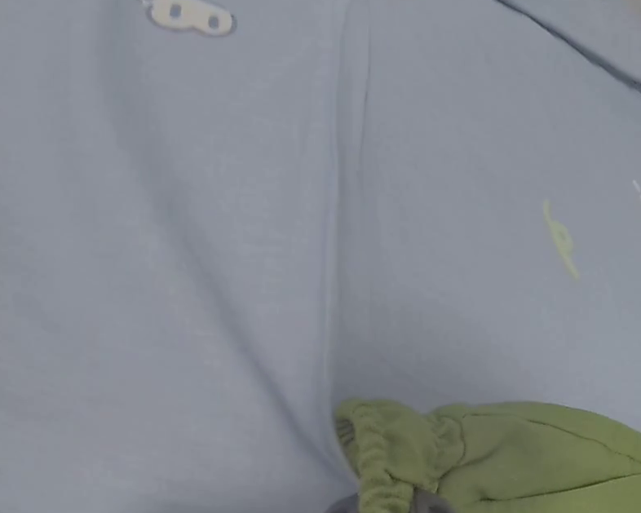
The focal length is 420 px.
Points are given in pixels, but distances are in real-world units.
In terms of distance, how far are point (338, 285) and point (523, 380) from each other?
0.301ft

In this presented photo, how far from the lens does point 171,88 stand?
163mm

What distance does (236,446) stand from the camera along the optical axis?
0.371 ft

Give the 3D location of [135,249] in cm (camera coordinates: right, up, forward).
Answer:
(-5.8, 0.3, 12.9)

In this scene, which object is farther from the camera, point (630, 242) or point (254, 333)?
point (630, 242)

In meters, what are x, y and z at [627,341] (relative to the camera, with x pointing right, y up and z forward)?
(0.184, -0.050, 0.210)

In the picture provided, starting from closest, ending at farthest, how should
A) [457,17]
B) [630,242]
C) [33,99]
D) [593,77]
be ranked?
[33,99], [630,242], [457,17], [593,77]

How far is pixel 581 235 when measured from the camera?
0.781 ft

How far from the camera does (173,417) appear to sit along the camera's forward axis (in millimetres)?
111

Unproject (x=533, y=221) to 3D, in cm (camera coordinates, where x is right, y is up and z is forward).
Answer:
(12.0, 2.1, 22.0)

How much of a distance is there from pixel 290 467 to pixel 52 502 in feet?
0.215

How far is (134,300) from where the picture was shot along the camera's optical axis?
0.122 meters

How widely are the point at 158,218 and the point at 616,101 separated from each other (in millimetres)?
533

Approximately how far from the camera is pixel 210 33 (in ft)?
0.614

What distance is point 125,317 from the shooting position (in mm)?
118

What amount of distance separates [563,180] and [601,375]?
0.139m

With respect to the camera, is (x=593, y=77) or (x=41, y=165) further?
(x=593, y=77)

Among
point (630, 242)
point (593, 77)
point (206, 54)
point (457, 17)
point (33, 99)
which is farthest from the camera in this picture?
point (593, 77)

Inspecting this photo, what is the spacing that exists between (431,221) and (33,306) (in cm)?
15.4

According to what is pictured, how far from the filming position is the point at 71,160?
133 mm

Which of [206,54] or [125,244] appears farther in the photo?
[206,54]

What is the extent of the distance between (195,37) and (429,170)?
127 millimetres

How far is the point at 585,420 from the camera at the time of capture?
0.467ft
